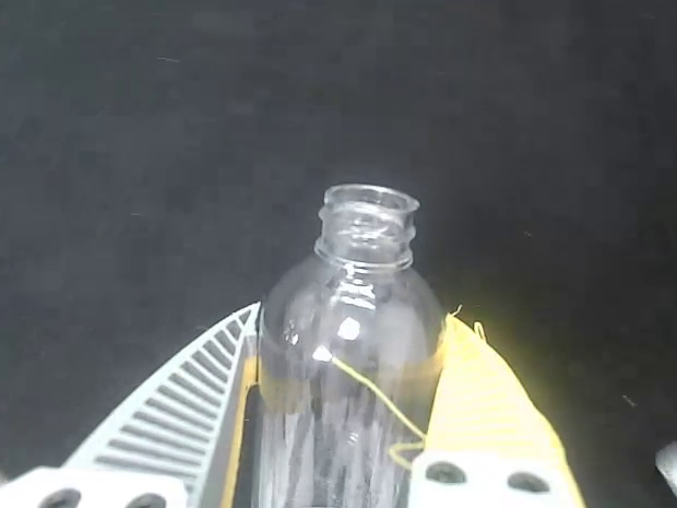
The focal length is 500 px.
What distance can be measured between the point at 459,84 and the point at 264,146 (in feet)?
0.239

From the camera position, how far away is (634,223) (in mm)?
177

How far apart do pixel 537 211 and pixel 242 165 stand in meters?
0.109

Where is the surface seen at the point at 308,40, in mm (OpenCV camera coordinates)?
(-11, -76, 176)

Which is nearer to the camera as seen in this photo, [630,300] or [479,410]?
[479,410]

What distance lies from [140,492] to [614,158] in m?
0.175

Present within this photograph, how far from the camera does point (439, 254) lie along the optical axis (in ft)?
0.604

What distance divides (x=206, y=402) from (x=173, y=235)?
0.357 feet

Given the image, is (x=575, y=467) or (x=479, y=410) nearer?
(x=479, y=410)

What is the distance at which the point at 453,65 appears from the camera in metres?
0.174

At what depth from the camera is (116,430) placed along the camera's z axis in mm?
87

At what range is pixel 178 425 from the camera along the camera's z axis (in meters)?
0.090

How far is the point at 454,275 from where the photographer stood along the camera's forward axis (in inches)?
7.28

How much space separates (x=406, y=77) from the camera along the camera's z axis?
17.5 centimetres

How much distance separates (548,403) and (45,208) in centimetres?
20.9

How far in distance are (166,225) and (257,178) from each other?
0.041 meters

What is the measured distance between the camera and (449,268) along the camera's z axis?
0.606ft

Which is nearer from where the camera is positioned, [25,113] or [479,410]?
[479,410]

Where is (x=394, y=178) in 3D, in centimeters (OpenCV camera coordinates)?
(2.1, -2.8, 18.1)

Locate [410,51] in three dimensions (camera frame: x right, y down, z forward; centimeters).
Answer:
(2.5, -7.1, 17.4)

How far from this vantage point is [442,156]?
7.04 inches
